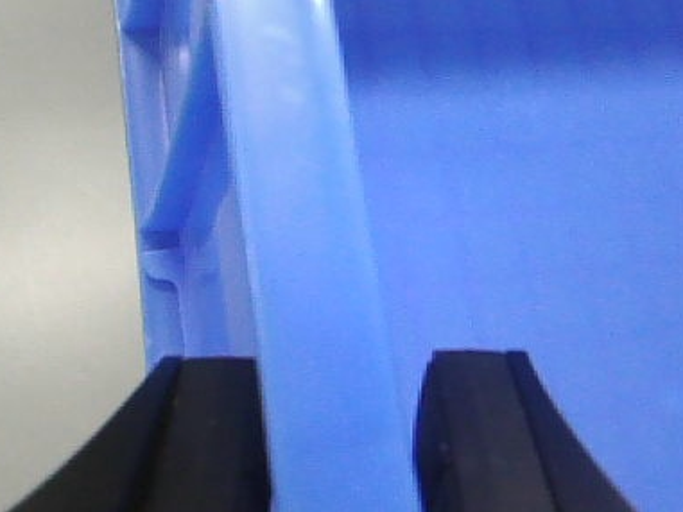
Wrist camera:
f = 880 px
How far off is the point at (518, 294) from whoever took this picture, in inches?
Roughly 11.0 inches from the viewpoint.
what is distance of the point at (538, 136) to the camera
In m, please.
About 0.303 metres.
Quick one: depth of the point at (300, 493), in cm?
Its depth is about 9.3 centimetres.
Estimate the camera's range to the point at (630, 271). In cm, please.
Maybe 29.4 centimetres.
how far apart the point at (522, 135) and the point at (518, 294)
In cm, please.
The distance is about 5.9 centimetres.
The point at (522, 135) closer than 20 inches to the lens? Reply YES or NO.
YES
